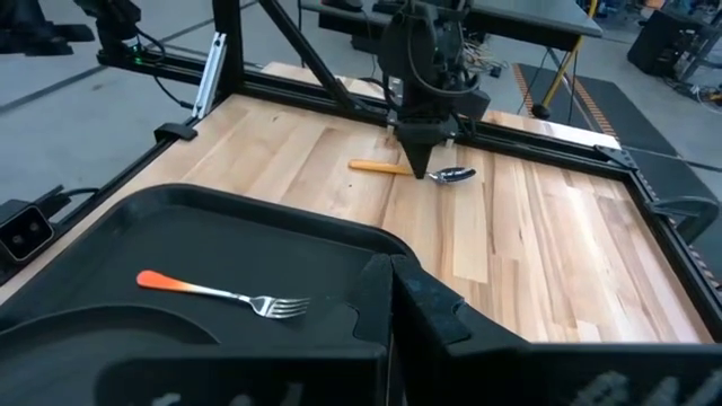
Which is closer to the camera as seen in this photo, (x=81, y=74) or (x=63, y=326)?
(x=63, y=326)

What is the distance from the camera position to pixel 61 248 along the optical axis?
380 millimetres

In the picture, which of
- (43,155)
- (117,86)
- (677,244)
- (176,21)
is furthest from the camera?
(176,21)

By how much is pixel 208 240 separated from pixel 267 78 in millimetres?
413

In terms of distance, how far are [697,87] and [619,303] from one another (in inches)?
180.37

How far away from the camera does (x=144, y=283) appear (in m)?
0.36

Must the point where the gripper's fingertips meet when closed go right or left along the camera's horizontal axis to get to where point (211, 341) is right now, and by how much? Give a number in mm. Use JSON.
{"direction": "left", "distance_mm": 131}

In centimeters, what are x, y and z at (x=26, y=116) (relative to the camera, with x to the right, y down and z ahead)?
(-179.6, -48.2, 195.7)

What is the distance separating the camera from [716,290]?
1.439 feet

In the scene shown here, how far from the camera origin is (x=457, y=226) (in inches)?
19.24

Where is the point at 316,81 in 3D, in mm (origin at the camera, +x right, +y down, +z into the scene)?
(-86, -256, 753)

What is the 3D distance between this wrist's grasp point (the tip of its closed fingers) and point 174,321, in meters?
0.28

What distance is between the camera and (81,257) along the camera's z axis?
35.9cm

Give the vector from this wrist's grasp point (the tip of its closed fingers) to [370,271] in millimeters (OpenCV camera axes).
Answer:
(-7, -2, -18)

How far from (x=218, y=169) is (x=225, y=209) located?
0.301 ft

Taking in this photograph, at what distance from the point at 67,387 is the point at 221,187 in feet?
0.87

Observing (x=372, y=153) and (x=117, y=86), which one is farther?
(x=117, y=86)

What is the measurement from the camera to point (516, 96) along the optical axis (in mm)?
3020

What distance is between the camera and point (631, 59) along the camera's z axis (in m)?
4.17

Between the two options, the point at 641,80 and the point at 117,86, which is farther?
the point at 641,80

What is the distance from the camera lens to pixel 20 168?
165.3 cm

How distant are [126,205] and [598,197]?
66.8 cm

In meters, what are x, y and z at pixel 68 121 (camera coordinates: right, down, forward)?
(-1.582, -0.461, 1.970)

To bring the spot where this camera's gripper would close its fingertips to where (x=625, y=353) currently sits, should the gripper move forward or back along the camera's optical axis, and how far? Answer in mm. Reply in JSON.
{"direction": "back", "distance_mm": 73}

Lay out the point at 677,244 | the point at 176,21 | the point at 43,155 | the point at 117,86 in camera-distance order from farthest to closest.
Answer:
the point at 176,21 → the point at 117,86 → the point at 43,155 → the point at 677,244

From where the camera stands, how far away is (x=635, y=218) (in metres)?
0.55

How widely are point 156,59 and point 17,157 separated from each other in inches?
61.52
